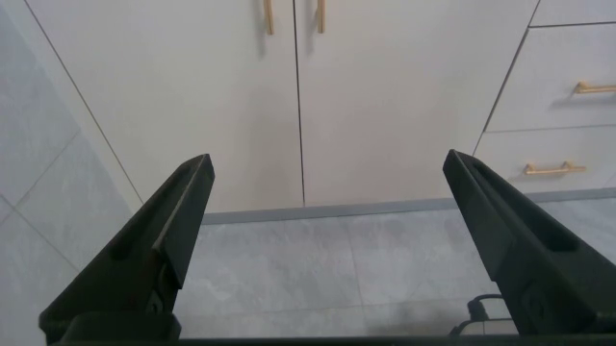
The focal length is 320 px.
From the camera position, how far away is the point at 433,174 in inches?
31.31

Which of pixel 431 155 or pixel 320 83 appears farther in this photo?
pixel 431 155

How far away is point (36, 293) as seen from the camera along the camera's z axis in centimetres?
48.5

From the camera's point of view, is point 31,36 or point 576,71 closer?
point 31,36

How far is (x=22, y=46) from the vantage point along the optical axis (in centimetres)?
49.7

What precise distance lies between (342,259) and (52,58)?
0.759 m

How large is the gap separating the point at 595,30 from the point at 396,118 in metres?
0.381

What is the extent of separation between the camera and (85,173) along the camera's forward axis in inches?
24.57

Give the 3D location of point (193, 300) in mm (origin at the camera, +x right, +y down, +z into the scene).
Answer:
(-282, 313, 784)

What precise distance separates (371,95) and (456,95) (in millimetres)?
180

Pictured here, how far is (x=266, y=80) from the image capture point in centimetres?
58.8

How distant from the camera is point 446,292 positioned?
794mm

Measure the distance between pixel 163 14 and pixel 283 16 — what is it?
190 millimetres

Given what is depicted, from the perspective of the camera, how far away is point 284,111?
0.637 metres

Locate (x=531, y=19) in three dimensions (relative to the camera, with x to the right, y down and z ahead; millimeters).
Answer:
(396, -274, 548)

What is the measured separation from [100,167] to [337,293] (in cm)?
62.4

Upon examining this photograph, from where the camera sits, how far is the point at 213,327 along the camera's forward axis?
74.0cm

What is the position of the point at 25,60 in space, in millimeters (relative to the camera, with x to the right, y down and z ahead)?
(-450, -185, 500)

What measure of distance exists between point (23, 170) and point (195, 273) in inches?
18.34

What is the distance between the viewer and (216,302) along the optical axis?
0.782 m
